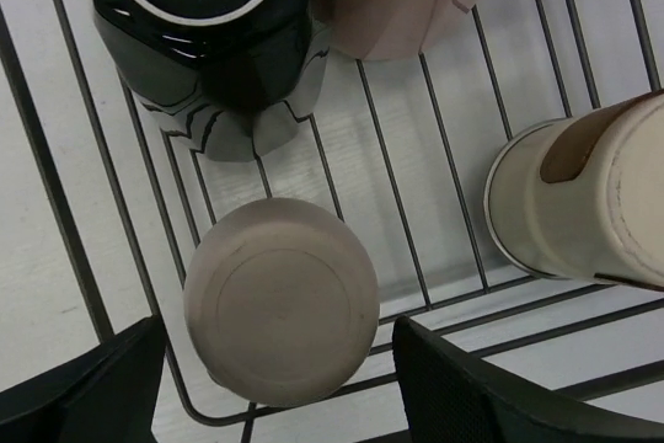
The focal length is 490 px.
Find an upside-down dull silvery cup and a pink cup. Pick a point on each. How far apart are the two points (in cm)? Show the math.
Upside-down dull silvery cup: pixel (280, 300), depth ≈ 13.1 cm
Pink cup: pixel (400, 9), depth ≈ 17.2 cm
Offset in the image plane ≈ 11.0 cm
Depth offset = 17.2 - 13.1 = 4.1 cm
Straight-line distance = sqrt(offset in the image plane^2 + depth offset^2) = sqrt(11.0^2 + 4.1^2) = 11.7 cm
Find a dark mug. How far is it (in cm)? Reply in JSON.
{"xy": [203, 21], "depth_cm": 11.9}
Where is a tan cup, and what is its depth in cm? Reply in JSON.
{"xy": [584, 193], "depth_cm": 15.7}
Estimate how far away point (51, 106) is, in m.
0.257
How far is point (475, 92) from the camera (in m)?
0.253
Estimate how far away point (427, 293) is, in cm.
25.7
